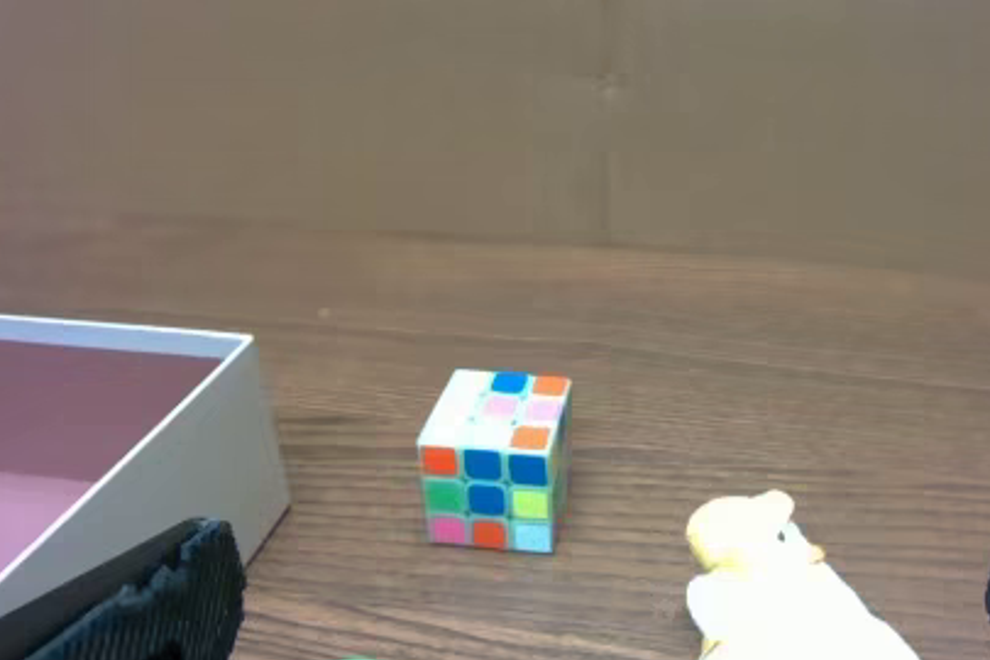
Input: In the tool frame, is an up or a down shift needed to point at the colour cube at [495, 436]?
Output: down
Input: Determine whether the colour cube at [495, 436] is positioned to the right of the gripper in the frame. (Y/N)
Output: N
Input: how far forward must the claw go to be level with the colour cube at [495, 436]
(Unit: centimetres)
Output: 20.7 centimetres
